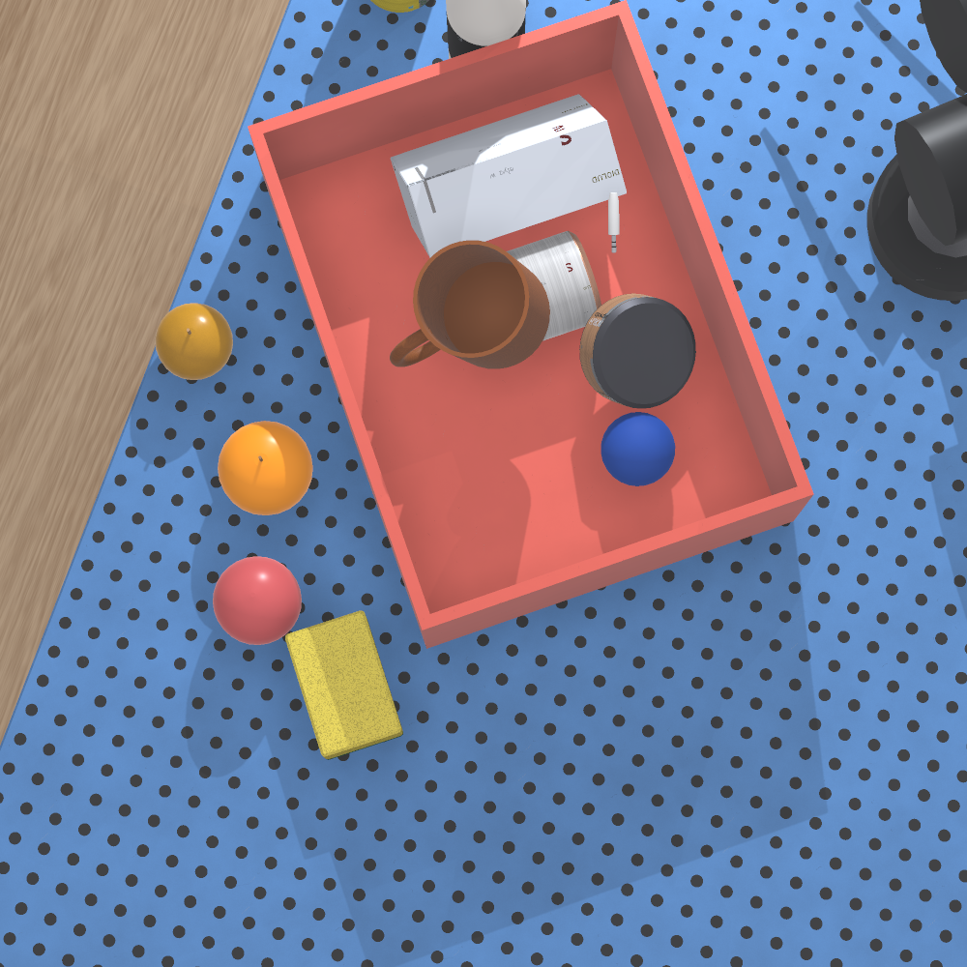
Prompt: Using depth, how far is the box at (509, 174) from the ball at (637, 449)? Tell me briefly.
Response: My estimate is 0.2m.

Prompt: Estimate the true distance between pixel (954, 342) and pixel (635, 312). Tell me briefly.
Response: About 0.3m.

Prompt: Let me know the depth of the ball at (637, 449). Tell me briefly.
Response: That's 1.8m.

Prompt: What depth would a depth sensor at the camera report for pixel (635, 312)? Tell me briefly.
Response: Looks like 1.8m.

Prompt: What is the distance between the camera and the box at (509, 174)? Tell me briefly.
Response: 1.8m, roughly.

Prompt: what depth is pixel (954, 342) at
Tell me briefly.
Response: About 1.9m from the camera.

Prompt: Tell me the distance from the viewpoint to the plug at (613, 219). Tell me briefly.
Response: Depth: 1.8m.

Prompt: Checking: how far is the mug at (476, 308) from my camera right now? Tell me briefly.
Response: The depth is 1.8m.

